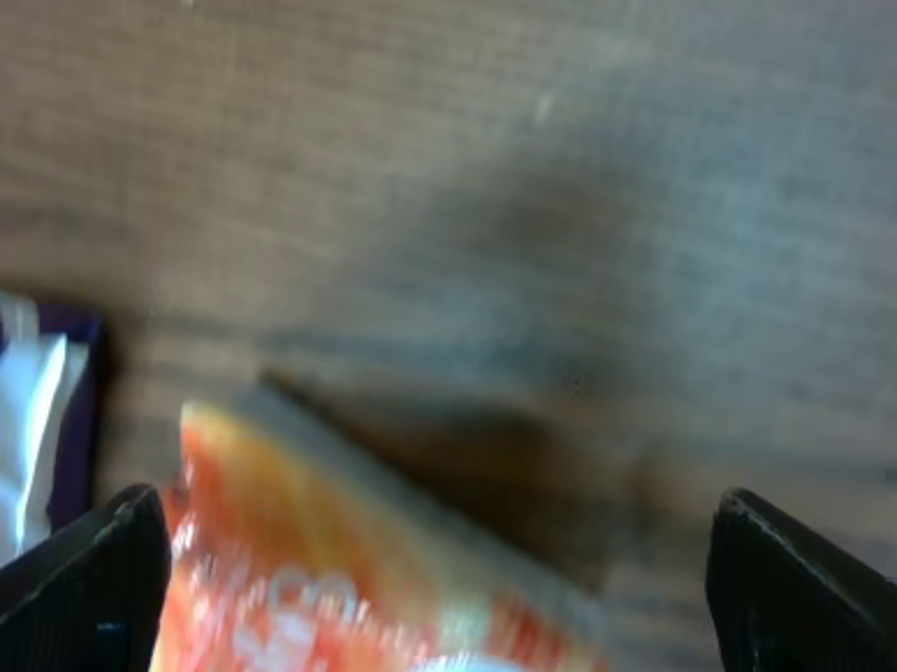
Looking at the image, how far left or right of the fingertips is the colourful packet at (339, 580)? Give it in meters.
left 0.014 meters
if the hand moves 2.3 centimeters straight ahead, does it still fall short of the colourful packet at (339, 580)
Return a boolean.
false
